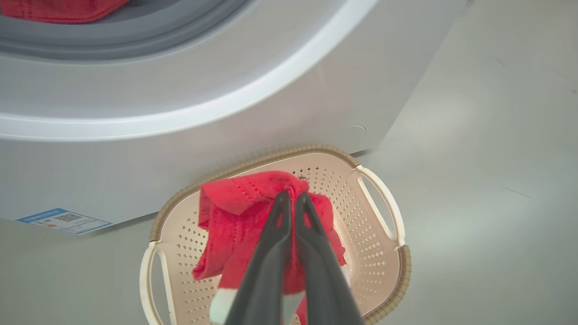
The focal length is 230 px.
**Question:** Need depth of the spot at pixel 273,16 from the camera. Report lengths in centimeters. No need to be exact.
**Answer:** 18 centimeters

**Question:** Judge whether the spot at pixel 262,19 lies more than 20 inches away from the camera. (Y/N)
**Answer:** N

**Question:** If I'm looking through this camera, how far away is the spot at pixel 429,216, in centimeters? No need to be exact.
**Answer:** 46 centimeters

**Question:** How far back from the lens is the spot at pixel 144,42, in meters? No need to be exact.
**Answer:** 0.17 meters

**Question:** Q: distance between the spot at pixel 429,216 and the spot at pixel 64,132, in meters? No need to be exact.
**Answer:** 0.57 meters

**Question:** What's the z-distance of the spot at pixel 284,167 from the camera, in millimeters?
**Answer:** 319 millimeters

